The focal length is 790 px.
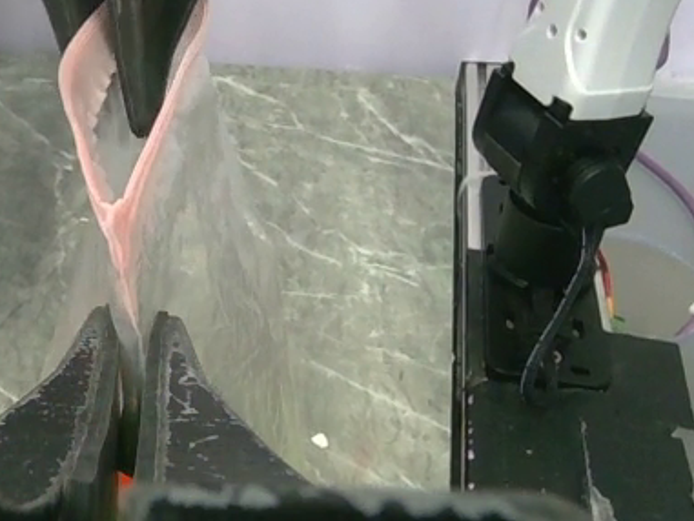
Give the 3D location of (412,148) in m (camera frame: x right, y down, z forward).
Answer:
(0.052, -0.095, 0.690)

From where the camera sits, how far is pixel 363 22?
76.3cm

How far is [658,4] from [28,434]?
41.3cm

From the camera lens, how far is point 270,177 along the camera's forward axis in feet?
2.119

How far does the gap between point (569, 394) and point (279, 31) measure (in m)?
0.453

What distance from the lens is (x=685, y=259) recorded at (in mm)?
600

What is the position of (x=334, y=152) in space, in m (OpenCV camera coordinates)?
(-0.013, -0.092, 0.677)

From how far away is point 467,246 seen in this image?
593mm

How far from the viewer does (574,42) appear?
433mm

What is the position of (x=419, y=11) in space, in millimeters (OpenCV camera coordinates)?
(65, -231, 754)

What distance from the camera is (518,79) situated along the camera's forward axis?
47.4 centimetres

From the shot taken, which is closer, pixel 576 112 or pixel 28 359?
pixel 576 112

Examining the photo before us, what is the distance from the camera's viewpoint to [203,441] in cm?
8.5

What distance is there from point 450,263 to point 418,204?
0.067 meters

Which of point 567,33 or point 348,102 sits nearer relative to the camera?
point 567,33

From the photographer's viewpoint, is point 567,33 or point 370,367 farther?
point 370,367

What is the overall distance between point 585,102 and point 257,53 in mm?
428

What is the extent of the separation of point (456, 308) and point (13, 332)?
298 millimetres

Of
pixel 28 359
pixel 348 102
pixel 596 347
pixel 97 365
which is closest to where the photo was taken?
pixel 97 365

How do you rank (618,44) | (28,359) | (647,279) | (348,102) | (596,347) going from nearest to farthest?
1. (618,44)
2. (28,359)
3. (596,347)
4. (647,279)
5. (348,102)

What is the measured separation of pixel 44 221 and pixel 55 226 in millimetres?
11

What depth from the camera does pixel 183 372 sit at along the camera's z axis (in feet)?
0.353

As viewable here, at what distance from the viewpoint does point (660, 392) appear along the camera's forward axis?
0.509m
